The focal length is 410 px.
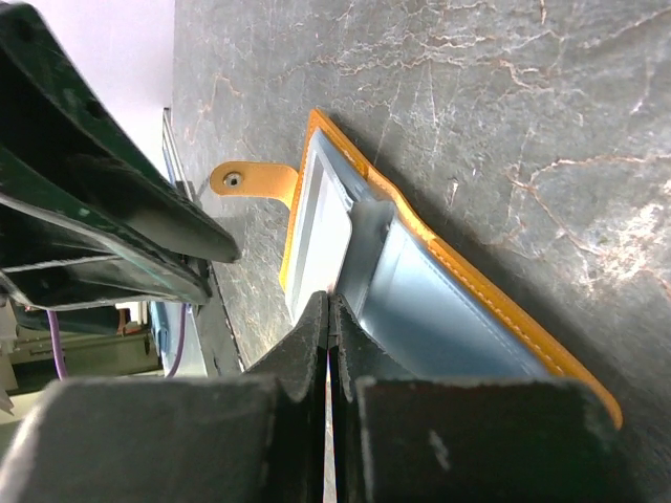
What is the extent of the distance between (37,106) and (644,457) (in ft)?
0.68

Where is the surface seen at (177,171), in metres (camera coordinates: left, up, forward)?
(0.223, 0.117, 0.585)

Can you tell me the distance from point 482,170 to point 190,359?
527 mm

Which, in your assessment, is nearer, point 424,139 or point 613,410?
point 613,410

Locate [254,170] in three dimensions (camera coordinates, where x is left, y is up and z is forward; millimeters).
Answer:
(40, 42, 206)

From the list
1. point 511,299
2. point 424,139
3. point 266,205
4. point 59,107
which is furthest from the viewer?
point 266,205

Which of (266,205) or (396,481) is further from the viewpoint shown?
(266,205)

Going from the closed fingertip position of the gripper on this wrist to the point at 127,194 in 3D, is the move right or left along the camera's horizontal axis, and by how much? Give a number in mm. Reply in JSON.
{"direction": "left", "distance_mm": 82}

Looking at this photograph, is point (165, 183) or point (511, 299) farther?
point (165, 183)

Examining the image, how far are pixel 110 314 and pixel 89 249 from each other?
1.52 m

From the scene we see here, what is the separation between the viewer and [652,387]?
3.04 inches

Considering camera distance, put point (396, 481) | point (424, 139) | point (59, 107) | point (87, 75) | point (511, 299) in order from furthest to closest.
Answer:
point (87, 75), point (59, 107), point (424, 139), point (511, 299), point (396, 481)

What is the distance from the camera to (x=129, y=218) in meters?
0.17

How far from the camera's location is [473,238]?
0.11m

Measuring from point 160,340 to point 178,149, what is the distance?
398 mm

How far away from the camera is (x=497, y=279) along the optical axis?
10.8 cm

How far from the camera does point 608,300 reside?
83mm

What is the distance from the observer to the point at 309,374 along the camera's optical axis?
78mm

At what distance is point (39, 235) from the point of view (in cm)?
16.1

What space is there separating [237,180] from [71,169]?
0.07 meters

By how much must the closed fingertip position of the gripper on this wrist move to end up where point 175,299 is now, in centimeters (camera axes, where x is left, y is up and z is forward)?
(6.2, -0.1, 1.8)

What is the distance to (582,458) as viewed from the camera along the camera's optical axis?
1.19 inches

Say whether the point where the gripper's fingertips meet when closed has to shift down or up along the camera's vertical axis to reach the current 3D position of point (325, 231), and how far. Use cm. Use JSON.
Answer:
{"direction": "up", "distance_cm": 2.6}

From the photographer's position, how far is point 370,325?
0.15 m

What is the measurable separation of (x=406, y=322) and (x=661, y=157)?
0.08 meters

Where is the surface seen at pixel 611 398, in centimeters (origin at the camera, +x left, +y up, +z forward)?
(-5.7, -3.0, 8.3)

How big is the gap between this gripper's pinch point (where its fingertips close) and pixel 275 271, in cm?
11.3
